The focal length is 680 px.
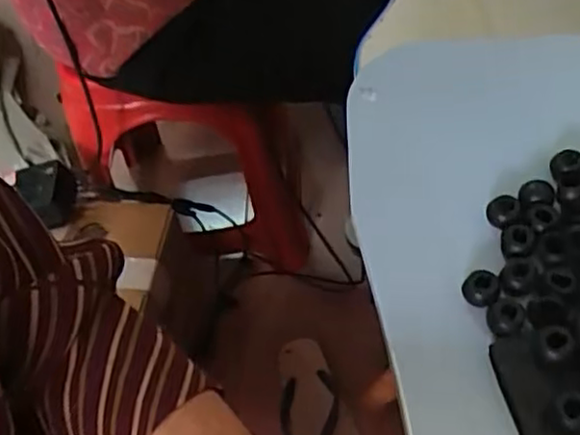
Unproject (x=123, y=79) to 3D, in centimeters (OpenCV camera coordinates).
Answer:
(-19.6, -16.3, 80.2)

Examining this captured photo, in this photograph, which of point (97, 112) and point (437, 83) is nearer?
point (437, 83)

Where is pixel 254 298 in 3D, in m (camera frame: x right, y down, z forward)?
(-0.057, 0.131, 1.089)

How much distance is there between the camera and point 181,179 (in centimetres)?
126.7

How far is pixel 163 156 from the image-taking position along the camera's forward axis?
4.107 ft

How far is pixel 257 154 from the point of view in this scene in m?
0.871

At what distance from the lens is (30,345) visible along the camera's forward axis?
0.303 meters

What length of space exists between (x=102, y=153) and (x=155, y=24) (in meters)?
0.221

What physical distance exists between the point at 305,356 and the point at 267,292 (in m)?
0.116

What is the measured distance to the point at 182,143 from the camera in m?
1.217

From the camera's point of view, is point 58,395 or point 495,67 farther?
point 495,67

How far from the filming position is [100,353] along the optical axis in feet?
1.038

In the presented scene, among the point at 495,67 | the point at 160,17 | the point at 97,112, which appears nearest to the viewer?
the point at 495,67

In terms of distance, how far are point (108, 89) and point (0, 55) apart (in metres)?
0.711

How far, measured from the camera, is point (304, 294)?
1049 millimetres

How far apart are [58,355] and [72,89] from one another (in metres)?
0.577

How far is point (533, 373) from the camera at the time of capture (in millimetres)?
293

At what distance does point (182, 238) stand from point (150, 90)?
1.098ft

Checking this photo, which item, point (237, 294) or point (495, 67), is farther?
point (237, 294)

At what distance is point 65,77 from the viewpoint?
31.90 inches

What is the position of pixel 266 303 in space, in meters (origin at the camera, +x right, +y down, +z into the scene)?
(-0.037, 0.137, 1.078)

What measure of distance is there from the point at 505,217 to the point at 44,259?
22.5cm

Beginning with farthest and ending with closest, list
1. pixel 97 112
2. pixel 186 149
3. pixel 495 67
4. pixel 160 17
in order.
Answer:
pixel 186 149 > pixel 97 112 > pixel 160 17 > pixel 495 67
